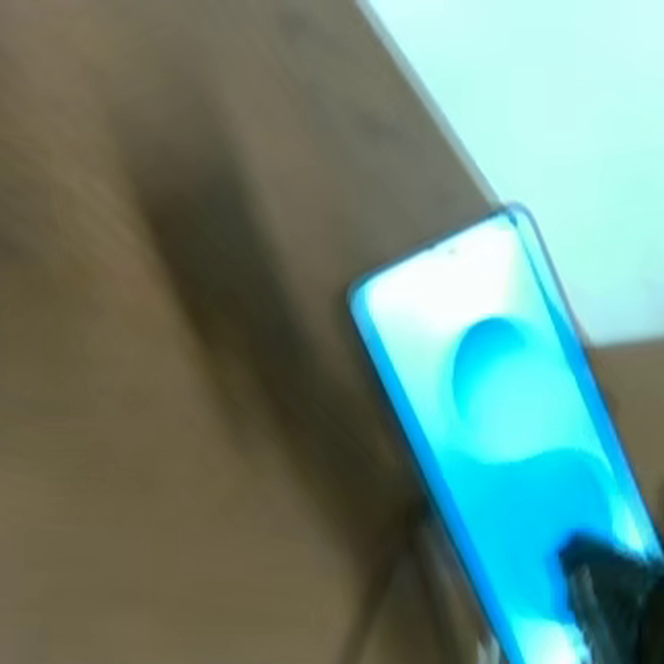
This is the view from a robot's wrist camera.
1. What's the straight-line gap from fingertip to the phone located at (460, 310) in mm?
125 mm
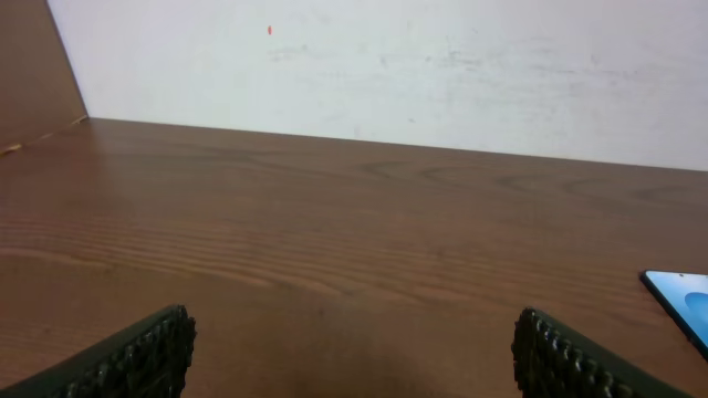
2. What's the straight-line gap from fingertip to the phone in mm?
396 mm
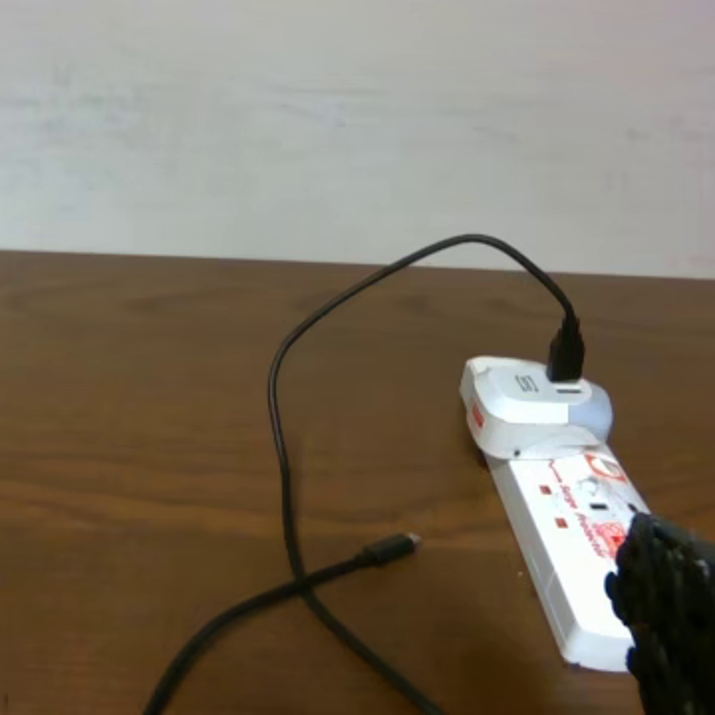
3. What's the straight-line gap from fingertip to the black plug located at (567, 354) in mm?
288 mm
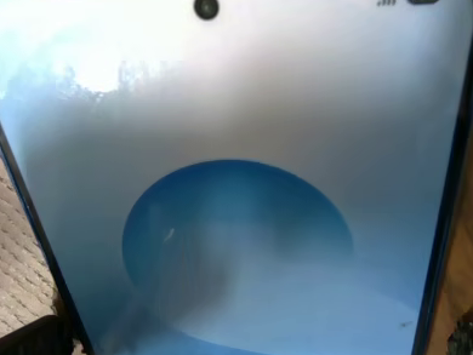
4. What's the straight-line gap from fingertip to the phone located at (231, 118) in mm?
57 mm
